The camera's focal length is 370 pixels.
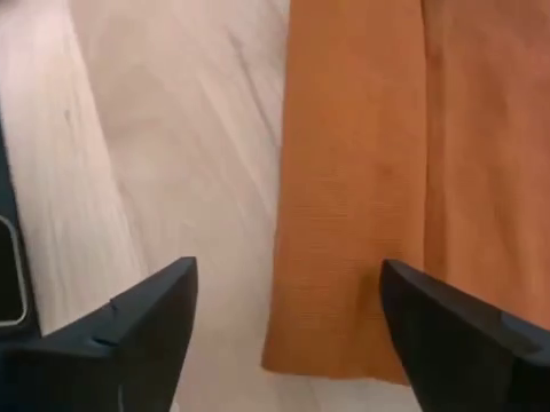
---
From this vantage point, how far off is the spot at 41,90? 17.2 cm.
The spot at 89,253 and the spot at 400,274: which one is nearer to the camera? The spot at 400,274.
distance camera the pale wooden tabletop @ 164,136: 16.2 cm.
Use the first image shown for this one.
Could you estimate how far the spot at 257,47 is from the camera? 17.2 cm.
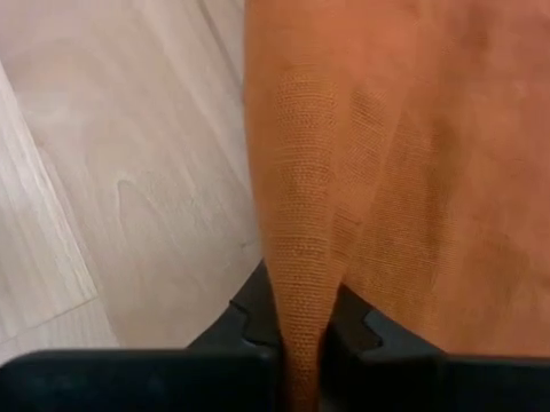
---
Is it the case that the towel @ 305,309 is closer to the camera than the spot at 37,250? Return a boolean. True
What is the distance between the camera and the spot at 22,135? 11.3 cm.
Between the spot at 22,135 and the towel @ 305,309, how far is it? 10.2 cm.
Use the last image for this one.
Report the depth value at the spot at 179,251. 11.0 cm.
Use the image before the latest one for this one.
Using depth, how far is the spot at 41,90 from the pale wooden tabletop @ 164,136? 6.9 cm.
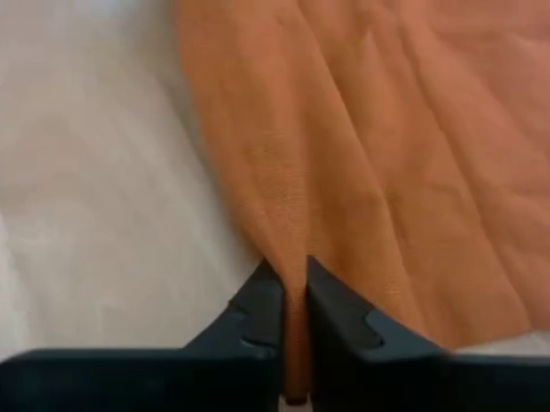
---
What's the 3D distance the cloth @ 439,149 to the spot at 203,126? 8.7 cm.
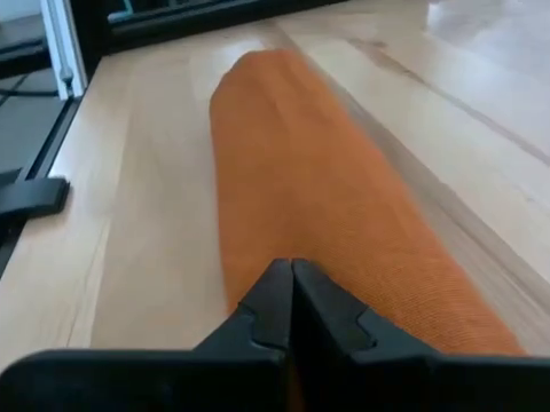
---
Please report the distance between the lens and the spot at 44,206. 14.6 cm.
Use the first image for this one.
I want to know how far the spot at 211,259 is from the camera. 14.5 cm.
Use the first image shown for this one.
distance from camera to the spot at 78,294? 14.4 cm.
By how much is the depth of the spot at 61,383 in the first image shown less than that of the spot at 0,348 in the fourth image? 6.0 cm.
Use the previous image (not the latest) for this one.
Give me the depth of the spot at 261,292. 8.1 cm.
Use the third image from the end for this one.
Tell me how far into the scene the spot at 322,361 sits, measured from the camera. 7.5 cm.
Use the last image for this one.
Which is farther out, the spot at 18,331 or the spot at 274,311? The spot at 18,331.
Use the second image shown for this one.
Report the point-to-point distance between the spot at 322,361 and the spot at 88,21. 11.8 cm.
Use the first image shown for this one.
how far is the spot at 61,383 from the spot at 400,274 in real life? 7.8 cm.
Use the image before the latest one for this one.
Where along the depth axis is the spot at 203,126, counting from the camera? 12.8 cm.
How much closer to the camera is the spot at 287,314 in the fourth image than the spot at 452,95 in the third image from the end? 5.4 cm.
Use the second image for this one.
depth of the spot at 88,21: 11.3 cm.
